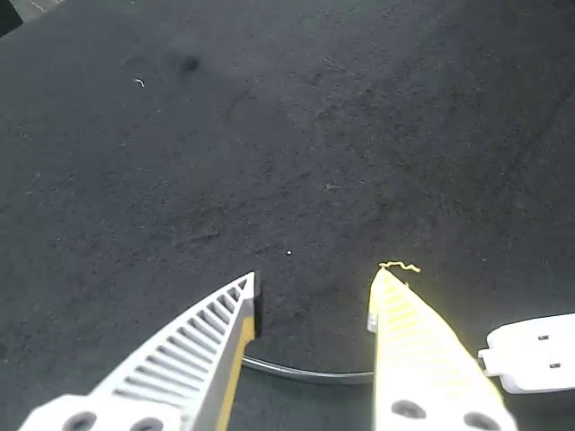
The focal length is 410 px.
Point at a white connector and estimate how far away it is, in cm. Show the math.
Position in the image: (530, 354)
Endpoints: (525, 320), (530, 392)
Size in the image = √((530 - 525)² + (392 - 320)²) = 72 px
True size ≈ 3.0 cm
Distance from the camera = focal length · true size / size in the image = 410 · 3.0 / 72 = 17.1 cm
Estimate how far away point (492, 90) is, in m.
0.274
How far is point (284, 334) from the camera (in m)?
0.208
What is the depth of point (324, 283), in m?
0.219
